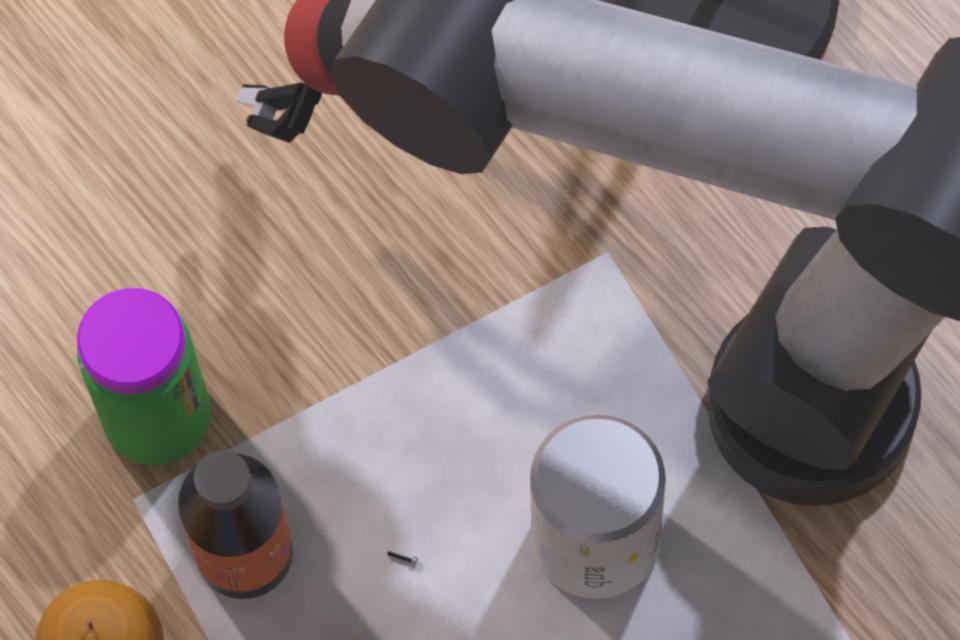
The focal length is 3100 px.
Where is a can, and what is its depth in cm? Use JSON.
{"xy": [597, 506], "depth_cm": 167.9}
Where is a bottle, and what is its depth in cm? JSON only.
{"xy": [236, 525], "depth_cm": 168.6}
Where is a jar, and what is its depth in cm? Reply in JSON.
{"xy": [143, 376], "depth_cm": 169.7}
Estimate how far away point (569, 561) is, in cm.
171.7
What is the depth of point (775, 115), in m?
1.457
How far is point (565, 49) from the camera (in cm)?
149.5
